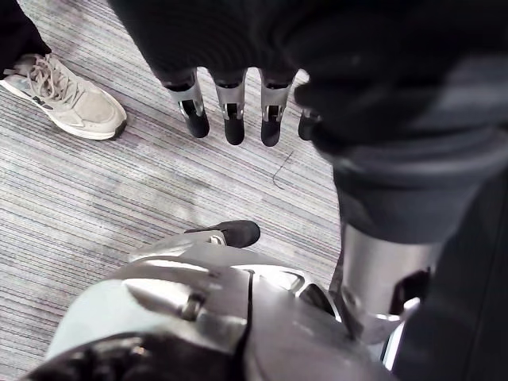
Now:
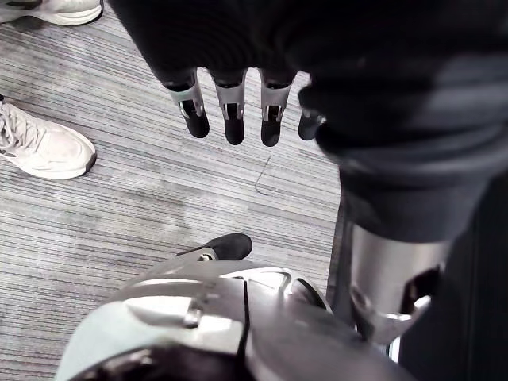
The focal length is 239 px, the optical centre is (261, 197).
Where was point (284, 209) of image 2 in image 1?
[298, 206]
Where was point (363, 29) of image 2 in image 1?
on the gripper
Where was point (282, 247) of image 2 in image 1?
[290, 243]
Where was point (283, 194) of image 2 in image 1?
[299, 191]
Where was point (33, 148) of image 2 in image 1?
[70, 105]
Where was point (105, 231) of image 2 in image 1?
[123, 195]
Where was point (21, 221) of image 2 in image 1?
[46, 172]
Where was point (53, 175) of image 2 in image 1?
[84, 133]
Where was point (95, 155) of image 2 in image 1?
[126, 121]
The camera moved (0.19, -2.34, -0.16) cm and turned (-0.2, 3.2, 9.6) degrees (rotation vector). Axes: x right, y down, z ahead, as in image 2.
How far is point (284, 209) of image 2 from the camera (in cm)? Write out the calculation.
Match in image 1: (298, 206)
Lens distortion: small
Without the rotation = (298, 206) rotated by (0.2, -3.2, -9.6) degrees = (285, 200)
Shift in y = 200 - 209 = -9 px, too small to triangulate
Depth ≈ 63.3 cm
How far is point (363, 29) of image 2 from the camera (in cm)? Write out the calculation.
Match in image 1: it moves with the camera, so can't triangulate
Depth ≈ 4.8 cm
